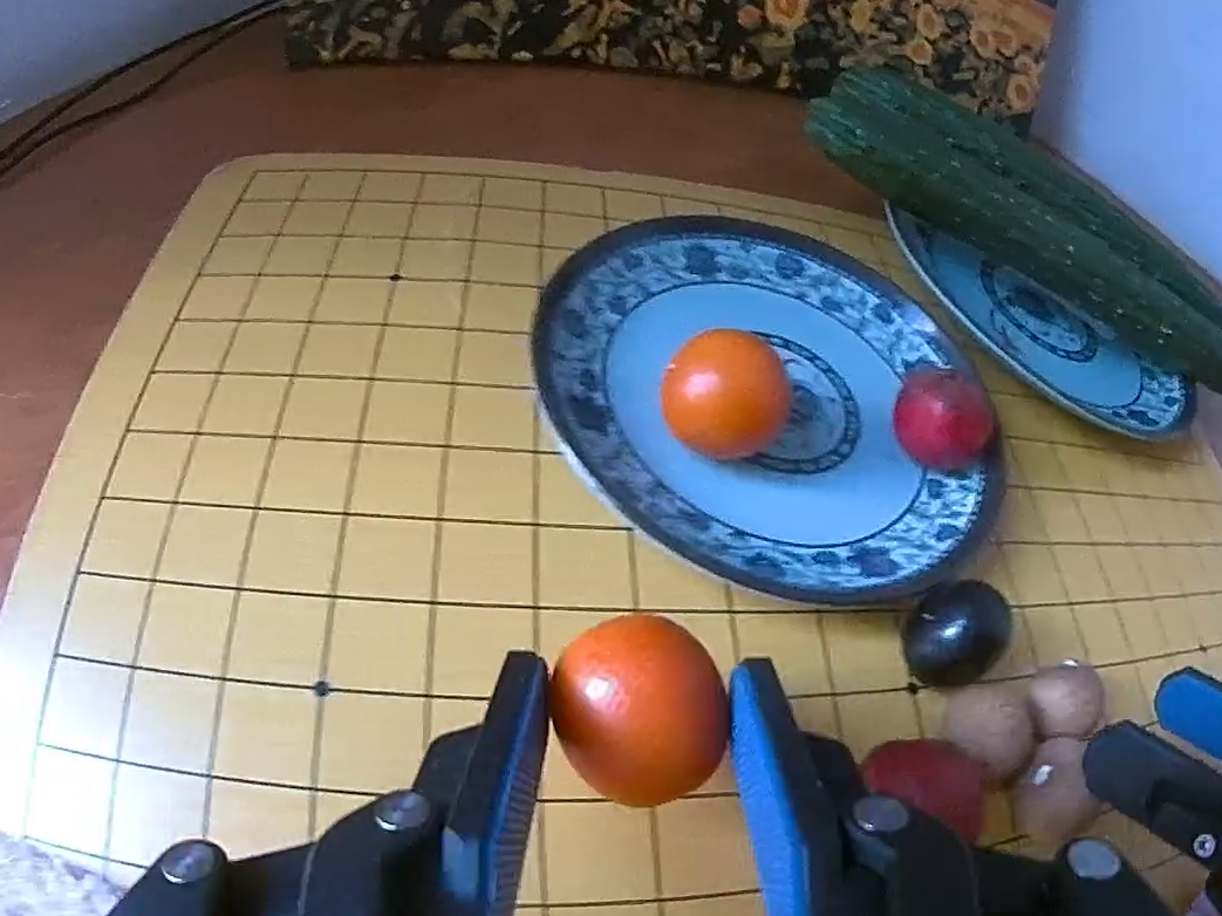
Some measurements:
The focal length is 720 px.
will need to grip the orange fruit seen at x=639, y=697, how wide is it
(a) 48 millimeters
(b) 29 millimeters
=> b
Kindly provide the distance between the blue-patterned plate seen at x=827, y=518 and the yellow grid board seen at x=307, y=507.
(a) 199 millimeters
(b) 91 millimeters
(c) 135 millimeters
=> c
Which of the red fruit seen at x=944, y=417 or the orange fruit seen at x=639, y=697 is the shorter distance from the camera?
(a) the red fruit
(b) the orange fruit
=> b
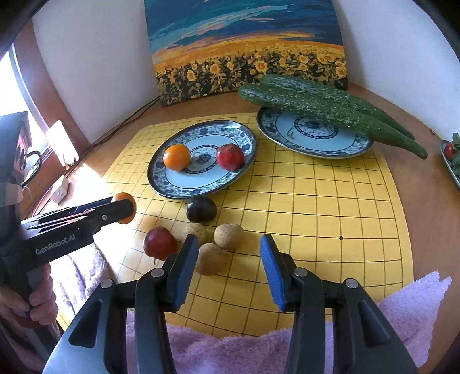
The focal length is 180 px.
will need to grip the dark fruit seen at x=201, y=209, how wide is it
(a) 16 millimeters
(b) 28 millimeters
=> b
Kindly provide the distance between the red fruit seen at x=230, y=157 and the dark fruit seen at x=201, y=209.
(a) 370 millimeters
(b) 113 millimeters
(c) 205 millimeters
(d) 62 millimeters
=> d
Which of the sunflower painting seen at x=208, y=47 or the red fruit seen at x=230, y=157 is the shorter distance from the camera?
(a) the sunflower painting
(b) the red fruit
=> b
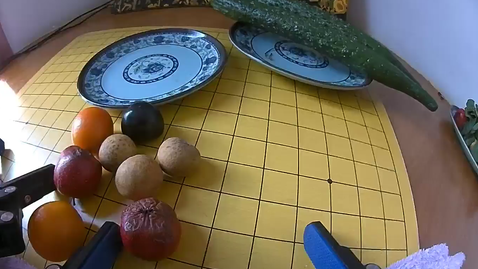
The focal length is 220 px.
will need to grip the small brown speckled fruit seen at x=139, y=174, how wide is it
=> 25 millimeters.
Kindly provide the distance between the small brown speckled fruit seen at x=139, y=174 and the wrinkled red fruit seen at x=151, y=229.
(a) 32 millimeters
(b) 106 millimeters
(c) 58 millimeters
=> a
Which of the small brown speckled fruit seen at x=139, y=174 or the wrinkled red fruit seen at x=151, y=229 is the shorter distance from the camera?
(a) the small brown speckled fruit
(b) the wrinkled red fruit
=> b
